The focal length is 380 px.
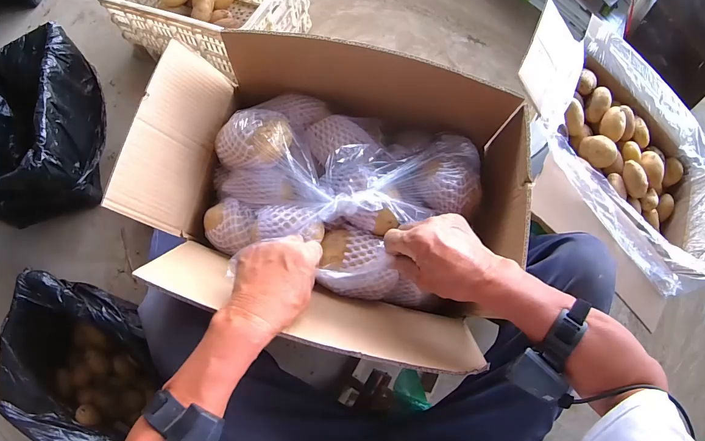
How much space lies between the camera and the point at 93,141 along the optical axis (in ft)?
2.604

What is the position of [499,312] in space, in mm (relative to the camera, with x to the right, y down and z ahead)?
(153, 95, 356)

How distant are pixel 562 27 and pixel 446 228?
54.5 cm

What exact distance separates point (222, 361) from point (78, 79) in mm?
865

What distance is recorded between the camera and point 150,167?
0.443m

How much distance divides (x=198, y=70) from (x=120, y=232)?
0.536 meters

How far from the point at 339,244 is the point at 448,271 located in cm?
16.3

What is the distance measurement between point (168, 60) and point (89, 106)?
1.764 ft

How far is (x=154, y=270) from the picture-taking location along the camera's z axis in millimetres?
399

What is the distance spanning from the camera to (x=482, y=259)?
0.379 metres

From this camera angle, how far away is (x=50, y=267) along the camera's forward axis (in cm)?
76.7

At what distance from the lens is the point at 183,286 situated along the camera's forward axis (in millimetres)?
391

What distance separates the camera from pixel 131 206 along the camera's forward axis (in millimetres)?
423

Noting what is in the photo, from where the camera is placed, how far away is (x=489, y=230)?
51.5 cm

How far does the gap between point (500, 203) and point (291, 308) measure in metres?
0.316

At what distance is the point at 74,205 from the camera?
2.566 ft

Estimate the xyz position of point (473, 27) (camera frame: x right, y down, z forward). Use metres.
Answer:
(0.407, -0.572, 1.021)

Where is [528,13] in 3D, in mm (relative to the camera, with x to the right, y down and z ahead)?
(644, -657, 1040)
